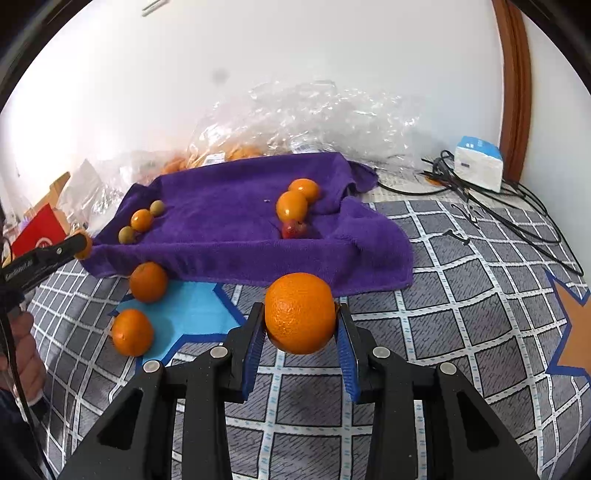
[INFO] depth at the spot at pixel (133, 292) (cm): 17
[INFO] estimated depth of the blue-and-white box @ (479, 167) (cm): 26
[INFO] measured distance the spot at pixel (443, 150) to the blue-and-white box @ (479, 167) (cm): 16
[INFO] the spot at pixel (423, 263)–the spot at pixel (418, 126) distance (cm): 36
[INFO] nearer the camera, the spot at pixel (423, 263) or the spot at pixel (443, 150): spot at pixel (423, 263)
